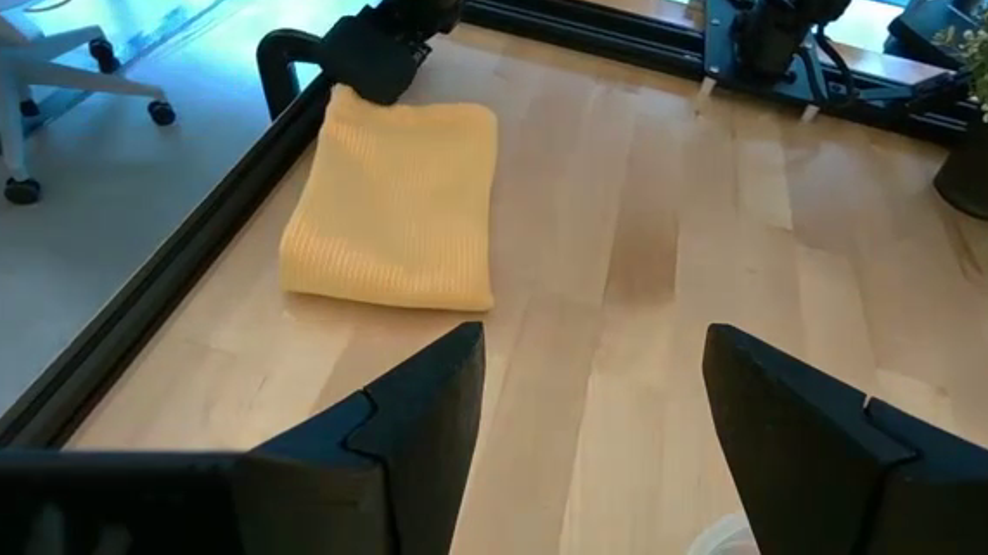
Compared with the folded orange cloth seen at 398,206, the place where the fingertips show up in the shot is lower.
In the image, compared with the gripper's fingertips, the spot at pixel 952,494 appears lower.
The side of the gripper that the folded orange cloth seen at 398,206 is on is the left.
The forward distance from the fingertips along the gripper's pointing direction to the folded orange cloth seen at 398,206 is 10 in.
